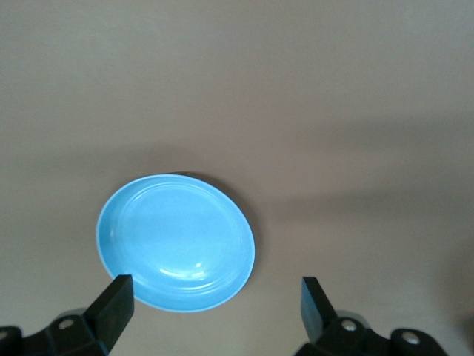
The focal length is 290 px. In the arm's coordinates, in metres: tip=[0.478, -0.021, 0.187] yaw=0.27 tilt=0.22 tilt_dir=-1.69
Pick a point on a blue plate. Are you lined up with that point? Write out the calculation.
Blue plate: pixel (172, 231)
Where the gripper would land: (241, 178)
Offset right in the image: about -0.091 m
Offset up in the image: about -0.073 m
Image right, in the arm's axes = (cos(yaw), sin(yaw)) = (cos(0.27), sin(0.27)) = (0.964, 0.267)
Image up, in the arm's axes = (-sin(yaw), cos(yaw)) = (-0.267, 0.964)
Move = offset right * image right + offset up * image up = -0.091 * (0.964, 0.267) + (-0.073) * (-0.267, 0.964) = (-0.068, -0.095) m
Goal = tip + move = (0.478, -0.021) + (-0.068, -0.095) = (0.410, -0.116) m
Length of the move = sqrt((-0.068)^2 + (-0.095)^2) = 0.117 m
Lined up (within 0.02 m)? 0.117 >= 0.02, so no
